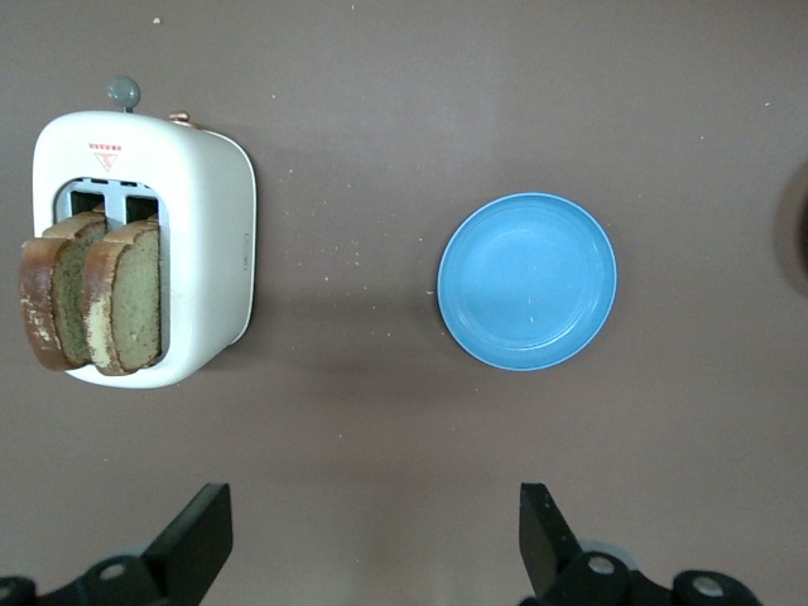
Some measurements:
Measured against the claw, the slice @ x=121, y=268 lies left.
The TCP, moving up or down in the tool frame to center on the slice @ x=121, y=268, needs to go 0.075 metres up.
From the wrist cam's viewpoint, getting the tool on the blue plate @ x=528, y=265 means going up.
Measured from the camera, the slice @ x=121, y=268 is 0.330 metres away.
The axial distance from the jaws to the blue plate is 0.393 metres.
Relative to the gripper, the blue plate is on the right.
